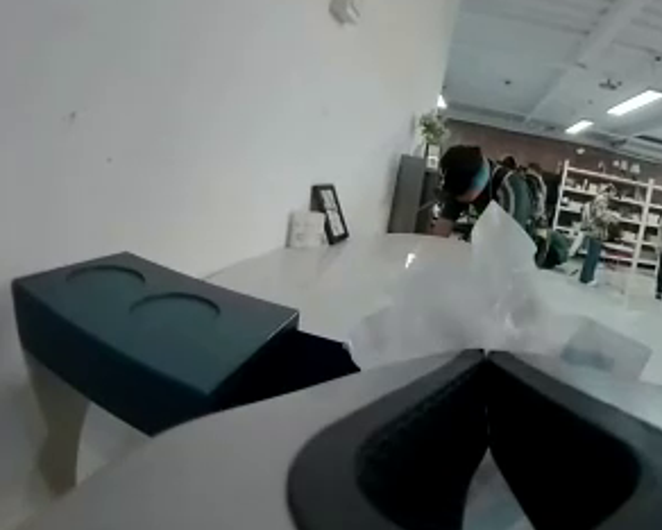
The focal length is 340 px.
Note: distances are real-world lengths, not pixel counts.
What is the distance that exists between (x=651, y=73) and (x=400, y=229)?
3.386 metres

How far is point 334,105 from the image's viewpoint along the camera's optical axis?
2.742 feet

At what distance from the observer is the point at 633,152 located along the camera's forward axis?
3.128m

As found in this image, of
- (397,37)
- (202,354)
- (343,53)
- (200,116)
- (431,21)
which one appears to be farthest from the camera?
(431,21)

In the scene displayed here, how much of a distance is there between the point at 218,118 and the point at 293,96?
21.0cm

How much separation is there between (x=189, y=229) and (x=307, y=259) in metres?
0.283

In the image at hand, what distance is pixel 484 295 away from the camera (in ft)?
0.399

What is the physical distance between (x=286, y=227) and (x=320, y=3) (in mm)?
485

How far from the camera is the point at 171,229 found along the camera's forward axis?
50.3 centimetres

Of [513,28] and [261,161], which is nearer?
[261,161]

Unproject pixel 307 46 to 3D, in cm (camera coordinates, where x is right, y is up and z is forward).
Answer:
(-7.8, 42.9, 63.6)

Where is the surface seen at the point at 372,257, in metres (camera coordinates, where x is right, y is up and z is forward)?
(0.099, 0.018, 0.856)

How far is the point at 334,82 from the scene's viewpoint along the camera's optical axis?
793 millimetres

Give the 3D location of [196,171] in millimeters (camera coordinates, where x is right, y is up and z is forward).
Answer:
(-199, 126, 511)

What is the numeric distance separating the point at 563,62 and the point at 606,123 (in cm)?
109.4

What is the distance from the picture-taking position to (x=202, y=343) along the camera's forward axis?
298 millimetres

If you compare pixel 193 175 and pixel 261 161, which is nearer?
pixel 193 175

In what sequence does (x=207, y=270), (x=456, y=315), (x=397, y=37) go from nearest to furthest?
(x=456, y=315)
(x=207, y=270)
(x=397, y=37)

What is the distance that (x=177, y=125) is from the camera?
1.478 ft

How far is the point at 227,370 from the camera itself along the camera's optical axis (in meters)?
0.271

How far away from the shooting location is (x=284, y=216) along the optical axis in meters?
0.790

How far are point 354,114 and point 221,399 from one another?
0.900 m

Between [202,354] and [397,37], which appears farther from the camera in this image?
[397,37]
